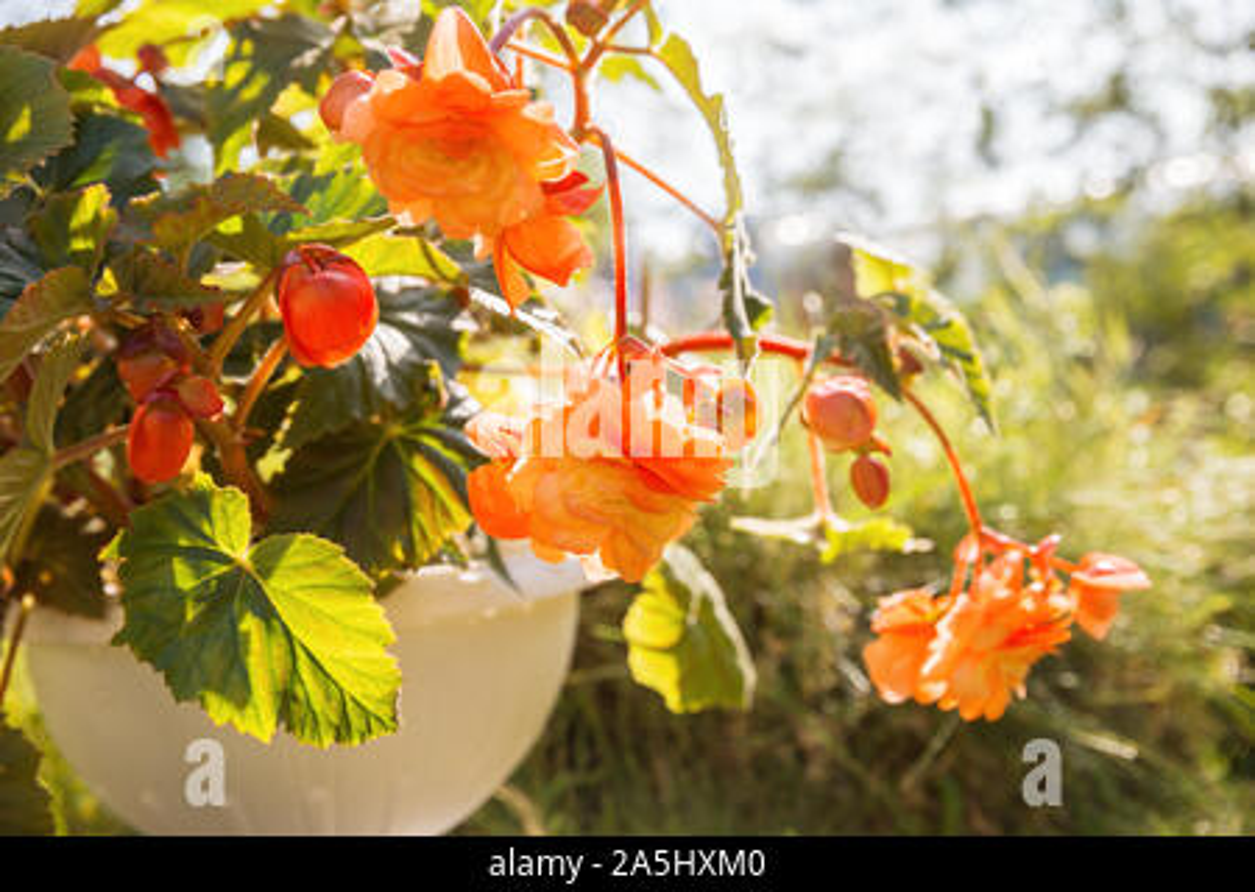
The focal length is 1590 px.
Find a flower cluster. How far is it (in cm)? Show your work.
Location: (991, 623)
Opposite edges: (871, 678), (1130, 561)
Size in pixels = sqrt((1130 - 871)^2 + (678 - 561)^2) = 284 px
Physical size ≈ 12.0 cm
Distance from the camera = focal length * physical size / size in pixels = 1590 * 12.0 / 284 = 67.2 cm
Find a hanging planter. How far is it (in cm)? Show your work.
Location: (336, 787)
Opposite edges: (68, 759), (564, 675)
Size in pixels = sqrt((564 - 68)^2 + (759 - 675)^2) = 503 px
Physical size ≈ 25.0 cm
Distance from the camera = focal length * physical size / size in pixels = 1590 * 25.0 / 503 = 79.0 cm
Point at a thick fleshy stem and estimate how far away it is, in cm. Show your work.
Location: (617, 238)
Opposite edges: (603, 132), (620, 372)
Size in pixels = sqrt((620 - 603)^2 + (372 - 132)^2) = 241 px
Physical size ≈ 8.5 cm
Distance from the camera = focal length * physical size / size in pixels = 1590 * 8.5 / 241 = 56.1 cm
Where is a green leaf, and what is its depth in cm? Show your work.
Location: (255, 623)
Opposite edges: (126, 531), (394, 723)
Size in pixels = sqrt((394 - 126)^2 + (723 - 531)^2) = 330 px
Physical size ≈ 12.5 cm
Distance from the camera = focal length * physical size / size in pixels = 1590 * 12.5 / 330 = 60.2 cm
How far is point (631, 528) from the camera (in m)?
0.523
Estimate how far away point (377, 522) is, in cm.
68.2
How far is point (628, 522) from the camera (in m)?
0.521
